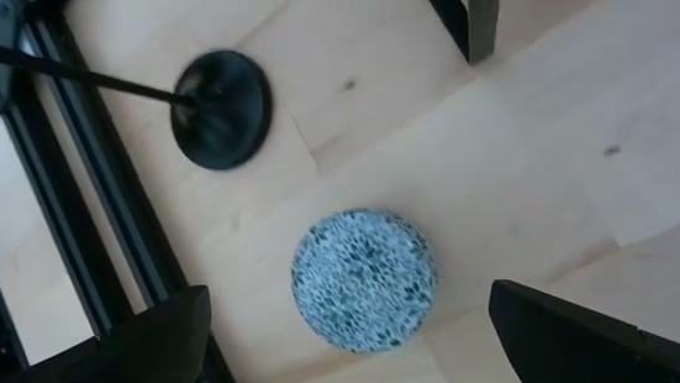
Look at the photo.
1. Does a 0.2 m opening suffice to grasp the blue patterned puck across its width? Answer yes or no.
Yes
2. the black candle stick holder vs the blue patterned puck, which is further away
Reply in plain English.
Given the black candle stick holder and the blue patterned puck, the farther one from the lens is the black candle stick holder.
